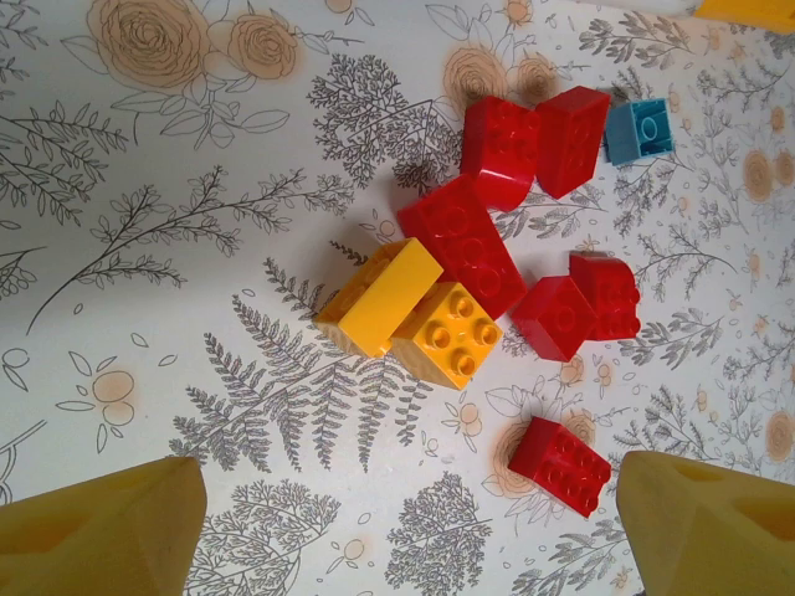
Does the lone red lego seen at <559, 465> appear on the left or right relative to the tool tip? right
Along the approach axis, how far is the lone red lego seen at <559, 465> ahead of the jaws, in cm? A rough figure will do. 11 cm
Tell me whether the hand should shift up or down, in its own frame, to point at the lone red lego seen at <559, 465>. down
